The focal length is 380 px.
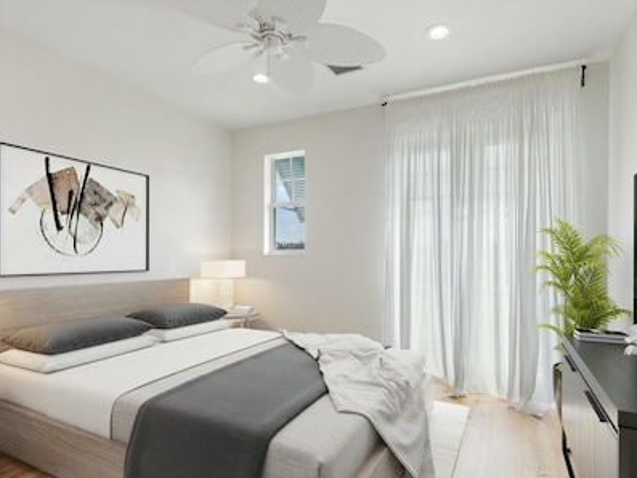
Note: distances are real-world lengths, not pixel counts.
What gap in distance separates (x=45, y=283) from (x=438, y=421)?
3.20 m

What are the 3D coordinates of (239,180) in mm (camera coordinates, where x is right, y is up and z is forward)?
(-943, 692, 4808)

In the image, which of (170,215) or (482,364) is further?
(170,215)

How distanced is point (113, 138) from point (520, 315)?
3.88 meters

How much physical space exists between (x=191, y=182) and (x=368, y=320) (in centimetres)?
245

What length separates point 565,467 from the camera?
206 cm

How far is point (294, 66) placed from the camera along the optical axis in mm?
2331

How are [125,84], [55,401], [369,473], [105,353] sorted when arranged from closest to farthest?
[369,473] → [55,401] → [105,353] → [125,84]

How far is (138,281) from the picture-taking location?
3.68 meters

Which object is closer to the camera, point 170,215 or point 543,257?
point 543,257

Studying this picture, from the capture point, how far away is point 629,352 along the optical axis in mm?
1262

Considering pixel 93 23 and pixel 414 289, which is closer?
pixel 93 23

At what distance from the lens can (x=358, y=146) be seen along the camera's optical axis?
4.01m

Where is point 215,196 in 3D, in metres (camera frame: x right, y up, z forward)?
(-1.19, 0.47, 4.62)

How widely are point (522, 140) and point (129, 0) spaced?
3.03 metres

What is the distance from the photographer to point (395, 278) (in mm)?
3674

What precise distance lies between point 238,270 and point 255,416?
9.09 feet

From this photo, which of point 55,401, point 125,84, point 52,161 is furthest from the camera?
point 125,84

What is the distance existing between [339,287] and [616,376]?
2.79m

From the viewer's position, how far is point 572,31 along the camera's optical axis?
2627mm

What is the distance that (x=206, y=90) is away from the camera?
12.4 feet

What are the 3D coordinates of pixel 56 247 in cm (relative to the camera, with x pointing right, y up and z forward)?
(-203, -9, 310)

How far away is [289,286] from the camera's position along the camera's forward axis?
436 cm
